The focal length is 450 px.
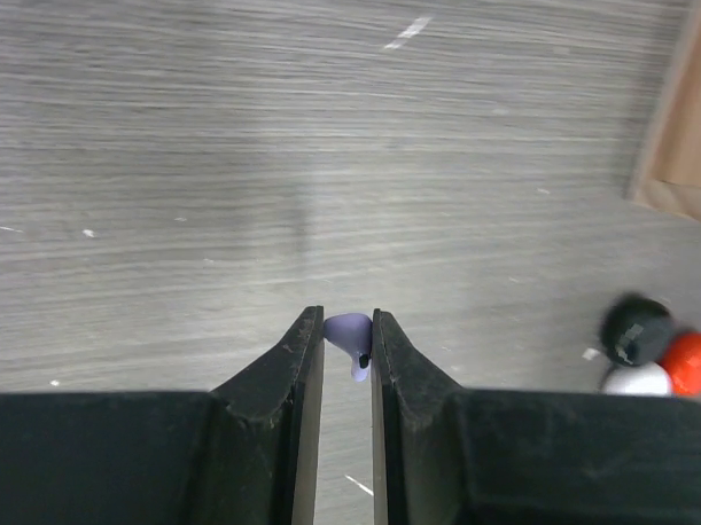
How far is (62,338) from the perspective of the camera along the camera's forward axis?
19.3 centimetres

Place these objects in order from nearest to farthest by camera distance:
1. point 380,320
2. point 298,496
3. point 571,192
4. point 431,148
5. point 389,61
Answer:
point 298,496 < point 380,320 < point 389,61 < point 431,148 < point 571,192

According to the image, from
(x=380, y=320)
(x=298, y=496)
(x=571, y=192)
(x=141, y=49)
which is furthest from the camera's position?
(x=571, y=192)

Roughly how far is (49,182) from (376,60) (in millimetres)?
141

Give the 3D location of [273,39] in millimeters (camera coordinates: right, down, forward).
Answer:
(-31, -89, 179)

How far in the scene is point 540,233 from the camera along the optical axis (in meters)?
0.256

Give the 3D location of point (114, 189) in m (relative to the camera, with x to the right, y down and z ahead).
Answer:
(-0.095, -0.029, 0.180)

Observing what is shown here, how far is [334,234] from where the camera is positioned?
217 millimetres

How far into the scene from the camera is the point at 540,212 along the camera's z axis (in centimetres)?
25.1

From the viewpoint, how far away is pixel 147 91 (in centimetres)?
17.2

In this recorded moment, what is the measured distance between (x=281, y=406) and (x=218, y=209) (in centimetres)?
14.2

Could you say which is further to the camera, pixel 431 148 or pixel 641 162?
pixel 641 162

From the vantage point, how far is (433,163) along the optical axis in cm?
22.0

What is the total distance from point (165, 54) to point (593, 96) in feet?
0.685

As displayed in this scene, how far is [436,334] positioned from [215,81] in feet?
0.564

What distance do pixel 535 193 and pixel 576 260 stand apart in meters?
0.058

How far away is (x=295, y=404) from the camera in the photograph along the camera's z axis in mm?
74

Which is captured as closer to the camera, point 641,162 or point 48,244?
point 48,244

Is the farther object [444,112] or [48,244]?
[444,112]

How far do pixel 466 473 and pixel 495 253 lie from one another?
226 mm

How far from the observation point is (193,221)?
7.63 inches

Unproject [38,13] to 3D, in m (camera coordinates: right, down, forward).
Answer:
(-0.107, -0.086, 0.154)

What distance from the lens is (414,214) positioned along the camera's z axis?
0.227 meters
